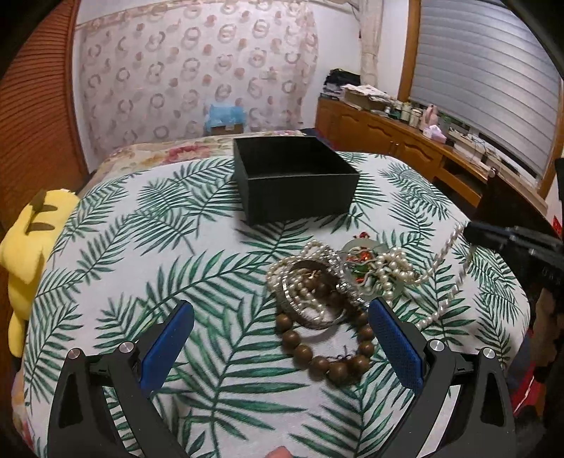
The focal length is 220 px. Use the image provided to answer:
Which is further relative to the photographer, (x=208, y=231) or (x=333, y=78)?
(x=333, y=78)

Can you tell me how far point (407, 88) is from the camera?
4.412ft

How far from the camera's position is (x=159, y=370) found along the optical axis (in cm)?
6.5

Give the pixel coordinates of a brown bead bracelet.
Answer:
[317, 363]

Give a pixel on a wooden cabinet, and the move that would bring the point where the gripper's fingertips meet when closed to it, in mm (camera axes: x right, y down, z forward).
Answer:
[388, 141], offset (775, -751, 1193)

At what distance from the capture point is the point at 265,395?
115 millimetres

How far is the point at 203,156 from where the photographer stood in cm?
102.8

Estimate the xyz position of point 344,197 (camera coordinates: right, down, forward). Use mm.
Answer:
(72, -49, 239)

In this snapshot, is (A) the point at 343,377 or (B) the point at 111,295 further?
(B) the point at 111,295

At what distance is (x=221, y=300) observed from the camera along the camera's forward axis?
0.165 metres

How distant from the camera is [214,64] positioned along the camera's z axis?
1.395 m

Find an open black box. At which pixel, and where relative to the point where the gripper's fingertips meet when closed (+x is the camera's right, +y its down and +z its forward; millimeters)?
(300, 201), offset (20, -75, 95)

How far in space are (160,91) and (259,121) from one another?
1.025 m

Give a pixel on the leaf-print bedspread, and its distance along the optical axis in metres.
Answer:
[176, 247], 0.200 metres

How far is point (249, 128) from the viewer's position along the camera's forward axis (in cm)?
192.9

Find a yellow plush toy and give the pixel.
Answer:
(32, 240)

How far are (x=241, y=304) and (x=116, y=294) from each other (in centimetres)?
11.9

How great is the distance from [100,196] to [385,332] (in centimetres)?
39.9

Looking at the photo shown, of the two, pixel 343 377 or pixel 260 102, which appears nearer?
pixel 343 377

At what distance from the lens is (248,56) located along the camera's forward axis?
1.432 meters

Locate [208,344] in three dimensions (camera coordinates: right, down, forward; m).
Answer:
(-0.052, 0.075, 0.137)

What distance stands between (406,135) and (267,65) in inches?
55.15
